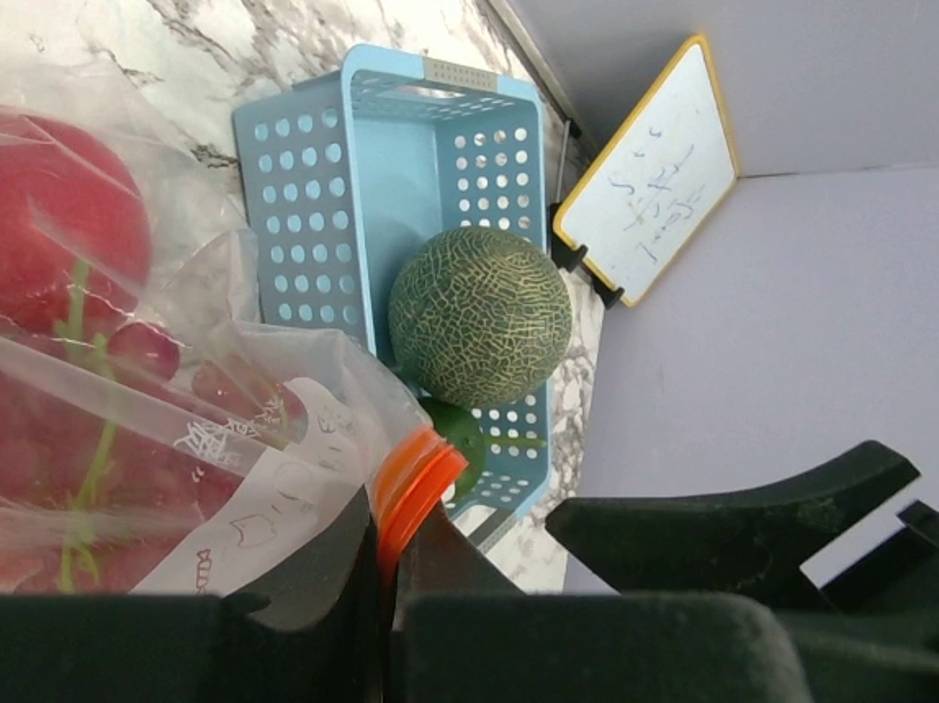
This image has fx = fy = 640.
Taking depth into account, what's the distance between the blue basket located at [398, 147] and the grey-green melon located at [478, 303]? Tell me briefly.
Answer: Best guess: 14.0 centimeters.
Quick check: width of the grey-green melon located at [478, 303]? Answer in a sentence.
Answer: I'd estimate 11.4 centimeters.
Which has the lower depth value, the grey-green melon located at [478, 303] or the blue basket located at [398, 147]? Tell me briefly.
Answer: The grey-green melon, by the look of it.
